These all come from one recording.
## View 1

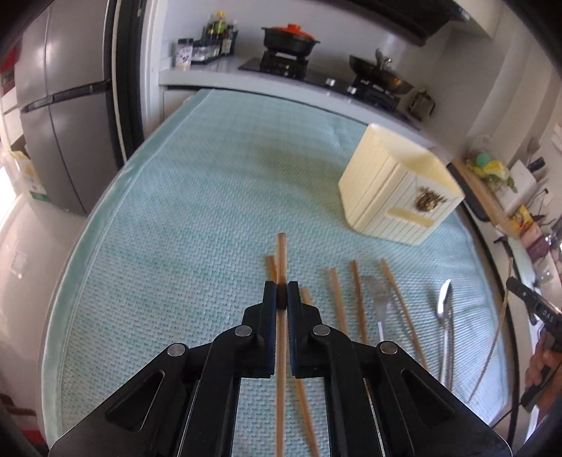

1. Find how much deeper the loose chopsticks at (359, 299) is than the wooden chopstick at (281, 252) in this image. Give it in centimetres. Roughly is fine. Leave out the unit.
9
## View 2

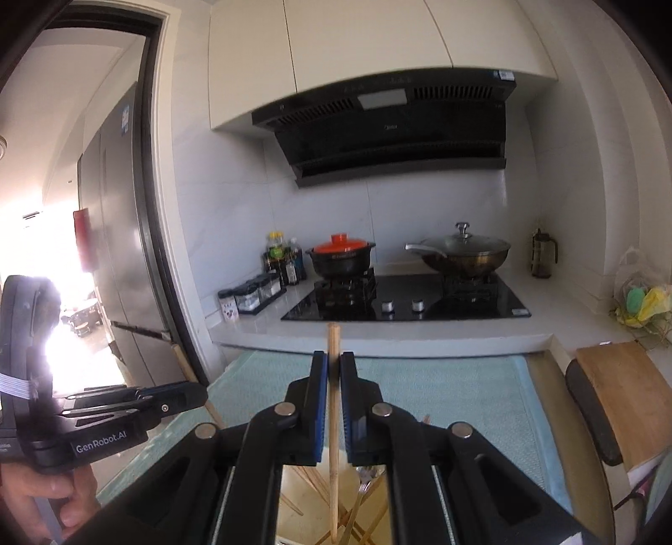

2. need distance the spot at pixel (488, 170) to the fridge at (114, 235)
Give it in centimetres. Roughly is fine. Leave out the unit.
161
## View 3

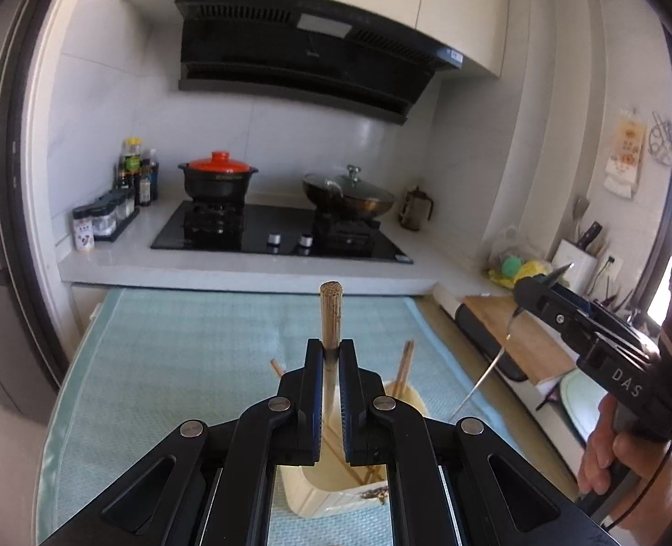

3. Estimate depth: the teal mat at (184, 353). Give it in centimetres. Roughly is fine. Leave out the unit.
43
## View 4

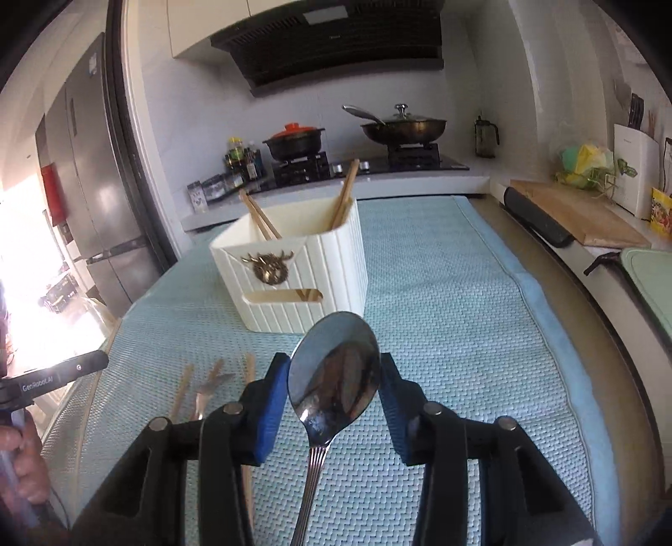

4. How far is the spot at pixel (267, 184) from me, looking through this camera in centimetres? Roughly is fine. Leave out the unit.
89
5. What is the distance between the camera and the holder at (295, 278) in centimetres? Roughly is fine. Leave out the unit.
25
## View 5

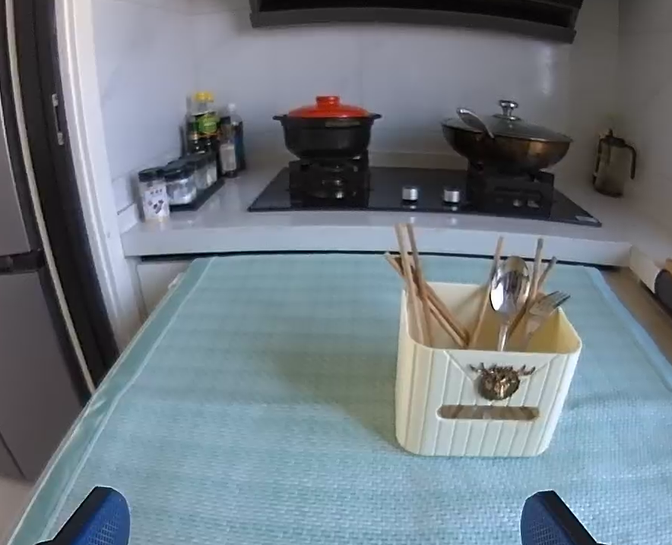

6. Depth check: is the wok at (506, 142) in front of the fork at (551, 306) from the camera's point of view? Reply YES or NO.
NO
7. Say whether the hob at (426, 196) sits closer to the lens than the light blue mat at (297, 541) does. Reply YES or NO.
NO
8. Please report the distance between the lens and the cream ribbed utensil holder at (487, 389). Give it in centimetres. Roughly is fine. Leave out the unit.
37
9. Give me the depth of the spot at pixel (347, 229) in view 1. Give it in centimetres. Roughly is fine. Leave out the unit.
30
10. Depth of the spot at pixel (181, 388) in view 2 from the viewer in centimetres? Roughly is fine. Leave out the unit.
16
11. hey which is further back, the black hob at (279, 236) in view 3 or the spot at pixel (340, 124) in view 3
spot at pixel (340, 124) in view 3
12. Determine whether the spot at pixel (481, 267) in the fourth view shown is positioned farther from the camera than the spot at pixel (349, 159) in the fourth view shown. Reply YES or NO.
NO
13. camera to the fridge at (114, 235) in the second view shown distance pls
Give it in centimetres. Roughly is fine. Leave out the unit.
80
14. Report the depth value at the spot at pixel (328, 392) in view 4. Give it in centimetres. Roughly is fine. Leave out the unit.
10
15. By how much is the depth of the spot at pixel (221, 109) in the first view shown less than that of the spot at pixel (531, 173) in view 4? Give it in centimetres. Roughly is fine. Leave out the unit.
15
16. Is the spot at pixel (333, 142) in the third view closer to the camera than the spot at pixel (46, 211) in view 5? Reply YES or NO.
NO
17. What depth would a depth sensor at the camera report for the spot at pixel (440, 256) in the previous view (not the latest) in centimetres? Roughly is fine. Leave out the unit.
39
